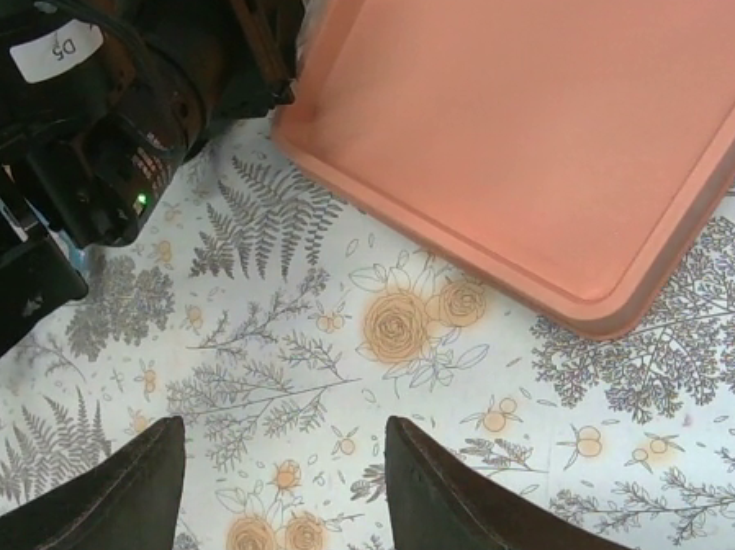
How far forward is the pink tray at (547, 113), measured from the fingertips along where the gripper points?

219 millimeters

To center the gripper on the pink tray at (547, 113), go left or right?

right

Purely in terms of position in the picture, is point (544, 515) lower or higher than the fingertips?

lower

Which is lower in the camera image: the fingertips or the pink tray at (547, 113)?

the fingertips

